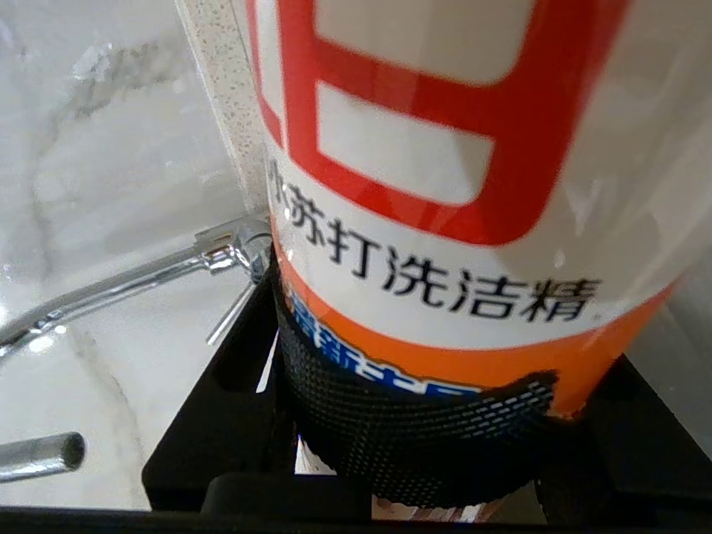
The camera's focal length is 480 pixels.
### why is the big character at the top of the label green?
it's actually red, not green

### The point at 496,215 and the detergent bottle seen at 452,186: distance?
~0.2 inches

### Tell me which of the point at 418,273 and the point at 710,386 sits nearer to the lens.
the point at 418,273

### How far is the point at 418,273 located from the point at 180,390?
~23.7 inches

### Let me know the depth of the detergent bottle seen at 452,186.
~2.0 inches

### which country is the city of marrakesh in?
marrakesh is in morocco.

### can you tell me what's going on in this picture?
a black gripper with mesh-textured pads is around a white and orange dish soap container with chinese writing, with a metal tap and a pale marbled surface in the background.

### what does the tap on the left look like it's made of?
shiny chrome metal

